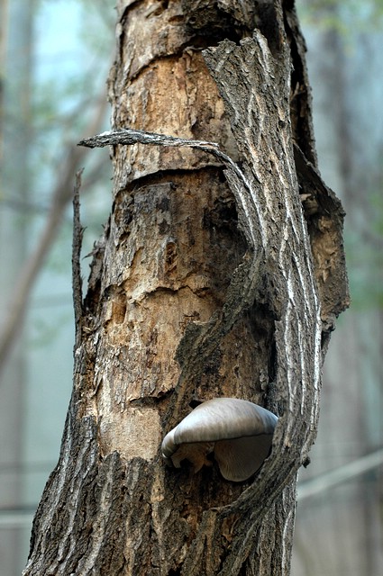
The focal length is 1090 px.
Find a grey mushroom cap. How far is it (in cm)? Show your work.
Pixel: (223, 436)
Opposite edges: (162, 443), (273, 432)
Size in pixels = √((273 - 162)² + (443 - 432)²) = 112 px
Real size ≈ 9.5 cm
Depth = focal length × real size / size in pixels = 1090 × 9.5 / 112 = 92.5 cm
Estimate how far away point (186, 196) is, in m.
1.08
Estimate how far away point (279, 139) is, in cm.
104.5
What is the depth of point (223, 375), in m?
1.01
